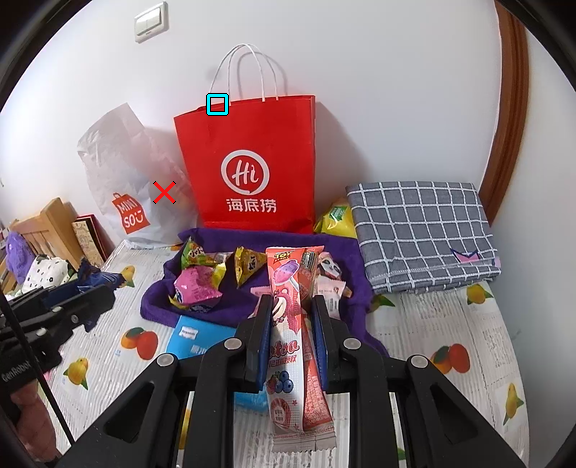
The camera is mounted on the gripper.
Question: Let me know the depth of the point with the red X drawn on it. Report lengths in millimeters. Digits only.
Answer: 368

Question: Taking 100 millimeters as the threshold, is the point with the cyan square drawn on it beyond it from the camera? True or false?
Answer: true

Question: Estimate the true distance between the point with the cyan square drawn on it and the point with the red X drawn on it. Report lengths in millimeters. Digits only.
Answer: 203

